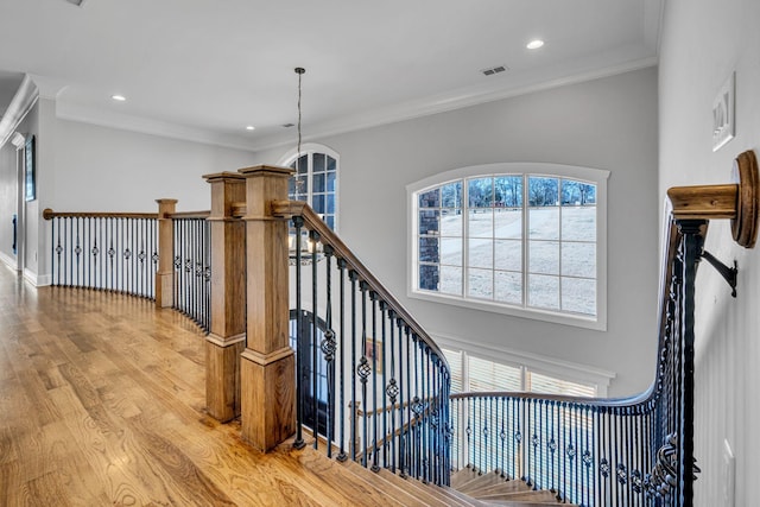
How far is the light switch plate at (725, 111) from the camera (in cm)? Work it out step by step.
Opposite edges: (735, 72), (713, 151)
Physical span ≈ 24.3 cm
Apparent span = √((735 - 713)² + (151 - 72)²) = 82 px
Focal length ≈ 390 px
Depth = focal length × physical span / apparent span = 390 × 24.3 / 82 = 115.6 cm
